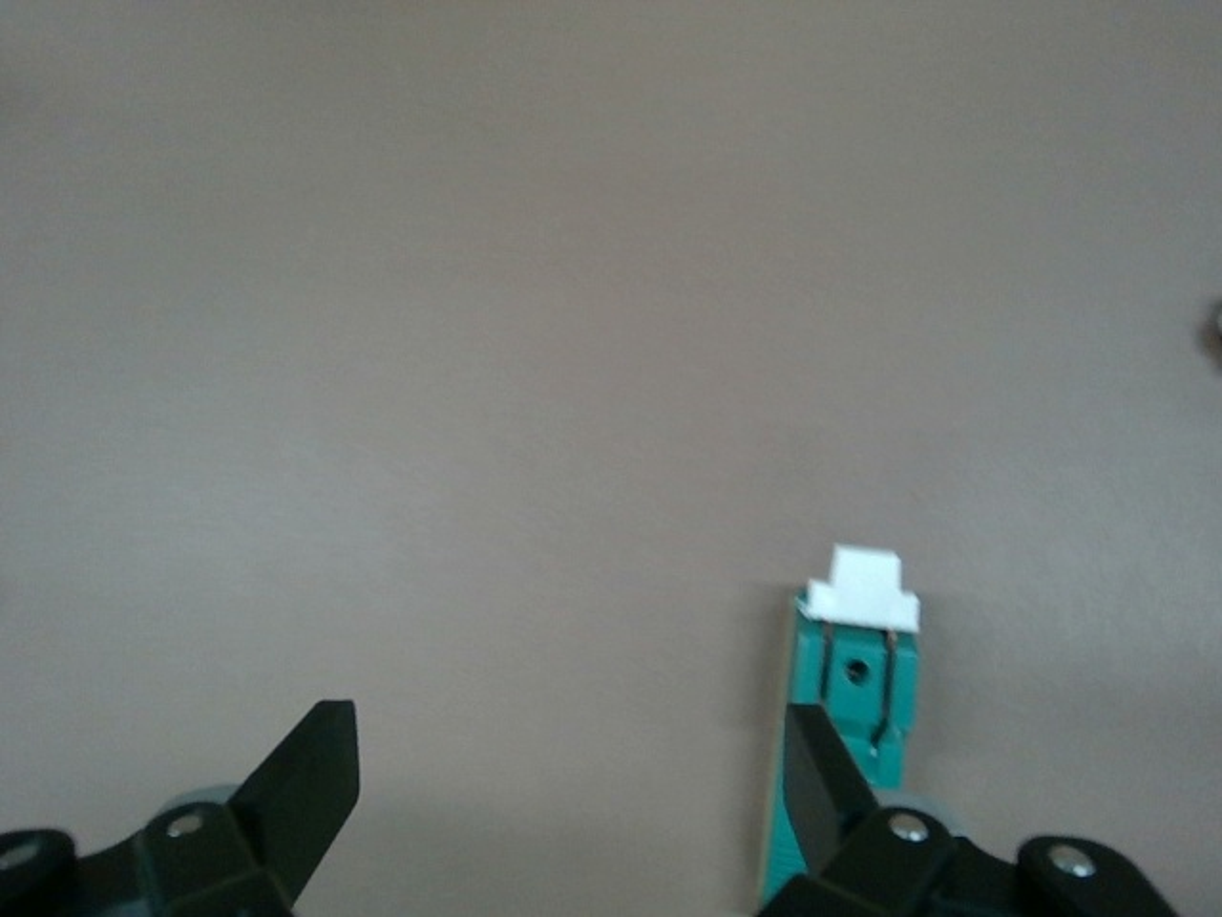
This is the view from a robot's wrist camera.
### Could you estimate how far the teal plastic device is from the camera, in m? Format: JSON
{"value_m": 0.263}

